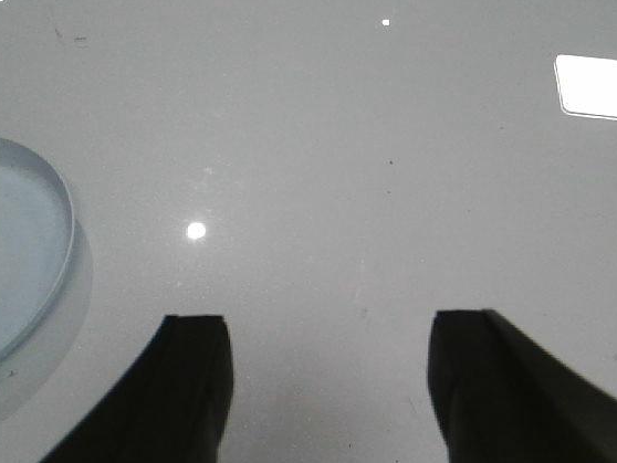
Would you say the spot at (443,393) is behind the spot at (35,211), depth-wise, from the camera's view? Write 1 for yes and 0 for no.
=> 0
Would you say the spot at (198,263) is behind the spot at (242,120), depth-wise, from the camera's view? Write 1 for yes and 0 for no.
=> 0
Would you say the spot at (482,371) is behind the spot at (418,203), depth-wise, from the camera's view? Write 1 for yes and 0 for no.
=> 0
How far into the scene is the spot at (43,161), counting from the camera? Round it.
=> about 36 cm
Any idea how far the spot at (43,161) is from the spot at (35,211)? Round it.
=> about 3 cm
